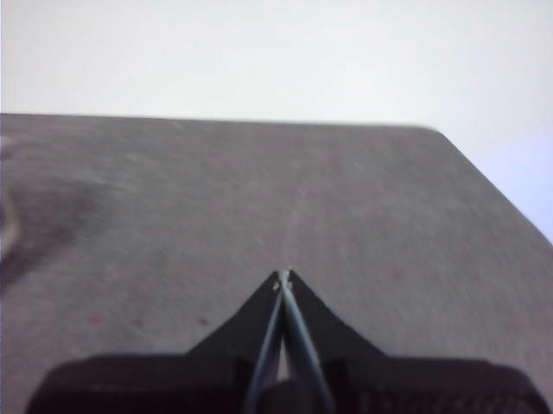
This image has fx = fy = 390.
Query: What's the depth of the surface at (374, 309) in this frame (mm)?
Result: Around 342 millimeters
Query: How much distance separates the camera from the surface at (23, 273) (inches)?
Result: Around 14.4 inches
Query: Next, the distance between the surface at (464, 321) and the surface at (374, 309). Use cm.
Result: Around 7.5 centimeters
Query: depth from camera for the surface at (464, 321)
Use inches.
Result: Around 13.1 inches
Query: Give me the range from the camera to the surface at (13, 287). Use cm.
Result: Around 34.8 centimeters
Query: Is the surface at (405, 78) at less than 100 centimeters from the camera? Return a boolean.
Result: True
